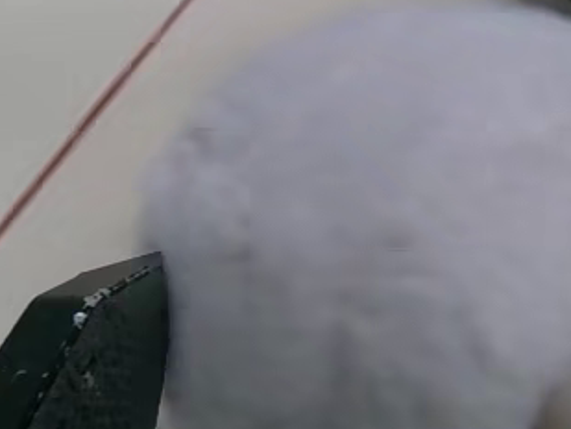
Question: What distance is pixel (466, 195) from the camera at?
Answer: It's about 7.1 cm away.

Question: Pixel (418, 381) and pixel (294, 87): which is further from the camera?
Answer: Probably pixel (294, 87).

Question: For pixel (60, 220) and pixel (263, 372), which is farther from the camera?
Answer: That would be pixel (60, 220).

